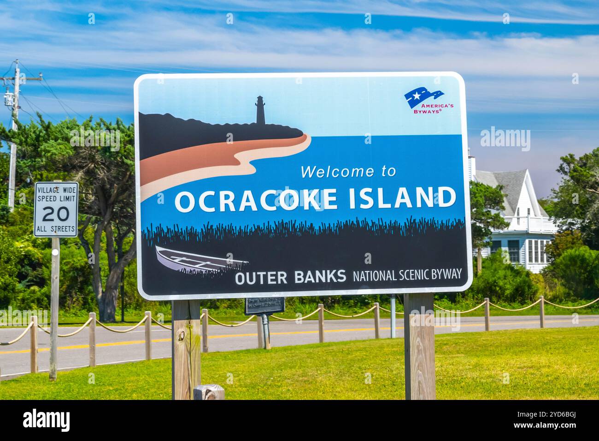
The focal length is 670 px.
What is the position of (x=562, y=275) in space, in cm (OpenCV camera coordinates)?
(1331, 276, 3397)

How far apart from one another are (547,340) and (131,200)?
66.9 feet

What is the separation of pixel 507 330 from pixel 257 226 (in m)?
15.4

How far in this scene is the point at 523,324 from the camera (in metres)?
23.6

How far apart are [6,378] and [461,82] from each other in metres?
9.81

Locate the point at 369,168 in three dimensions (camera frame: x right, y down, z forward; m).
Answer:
(0.58, -0.43, 5.54)

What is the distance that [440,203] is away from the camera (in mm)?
5613

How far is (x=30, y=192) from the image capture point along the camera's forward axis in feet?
118

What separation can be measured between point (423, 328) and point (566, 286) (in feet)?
102

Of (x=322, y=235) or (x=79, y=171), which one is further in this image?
(x=79, y=171)

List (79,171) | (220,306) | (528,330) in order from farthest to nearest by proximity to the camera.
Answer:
1. (220,306)
2. (79,171)
3. (528,330)

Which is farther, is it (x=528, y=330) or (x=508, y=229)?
(x=508, y=229)

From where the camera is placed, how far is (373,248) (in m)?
5.58

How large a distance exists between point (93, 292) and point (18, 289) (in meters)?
3.45

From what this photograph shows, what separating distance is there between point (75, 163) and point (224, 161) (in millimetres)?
24758

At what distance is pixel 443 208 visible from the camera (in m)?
5.62

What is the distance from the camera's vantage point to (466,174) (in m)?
5.57

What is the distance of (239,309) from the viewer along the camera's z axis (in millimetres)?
32938

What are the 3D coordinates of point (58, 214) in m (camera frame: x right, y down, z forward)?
(-3.89, -0.09, 10.82)

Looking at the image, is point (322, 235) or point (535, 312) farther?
point (535, 312)

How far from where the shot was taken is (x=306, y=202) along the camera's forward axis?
217 inches

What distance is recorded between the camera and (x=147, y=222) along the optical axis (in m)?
5.46

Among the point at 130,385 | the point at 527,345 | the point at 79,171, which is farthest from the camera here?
the point at 79,171
